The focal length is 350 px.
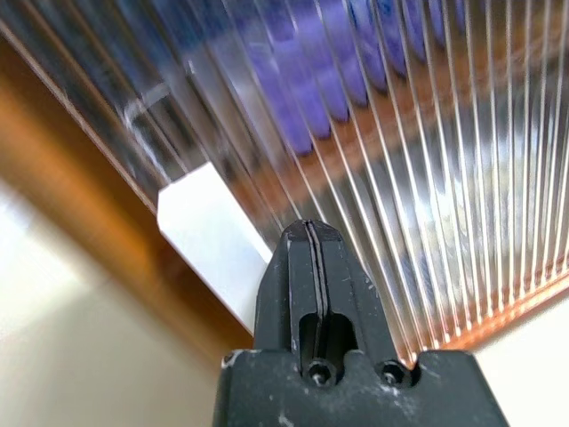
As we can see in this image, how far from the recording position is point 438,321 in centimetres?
19.9

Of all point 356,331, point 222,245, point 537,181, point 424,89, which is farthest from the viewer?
point 537,181

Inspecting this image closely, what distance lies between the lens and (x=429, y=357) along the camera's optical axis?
62 millimetres

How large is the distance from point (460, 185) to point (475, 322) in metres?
0.10

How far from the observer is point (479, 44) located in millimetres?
121

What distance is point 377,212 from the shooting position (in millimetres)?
143

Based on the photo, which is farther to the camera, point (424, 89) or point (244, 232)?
point (424, 89)

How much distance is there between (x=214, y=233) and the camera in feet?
0.29

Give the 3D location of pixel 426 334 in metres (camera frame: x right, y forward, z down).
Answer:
(0.082, 0.202, 0.068)

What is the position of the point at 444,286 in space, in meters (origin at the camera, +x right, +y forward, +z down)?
(0.081, 0.178, 0.036)

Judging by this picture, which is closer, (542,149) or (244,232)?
(244,232)

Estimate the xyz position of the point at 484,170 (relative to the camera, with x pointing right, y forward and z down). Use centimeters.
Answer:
(8.6, 15.1, -2.0)

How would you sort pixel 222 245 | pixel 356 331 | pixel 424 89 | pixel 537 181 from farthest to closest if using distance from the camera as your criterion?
pixel 537 181 > pixel 424 89 > pixel 222 245 > pixel 356 331

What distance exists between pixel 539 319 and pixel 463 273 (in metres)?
0.07

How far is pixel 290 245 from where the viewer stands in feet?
0.27

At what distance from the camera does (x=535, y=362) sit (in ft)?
0.62

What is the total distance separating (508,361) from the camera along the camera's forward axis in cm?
19.5

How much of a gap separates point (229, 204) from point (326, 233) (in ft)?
0.09

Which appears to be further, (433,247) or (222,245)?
(433,247)

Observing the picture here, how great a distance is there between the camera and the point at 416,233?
5.97 inches

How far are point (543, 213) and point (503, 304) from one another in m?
0.06

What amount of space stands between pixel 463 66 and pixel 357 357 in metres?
0.11
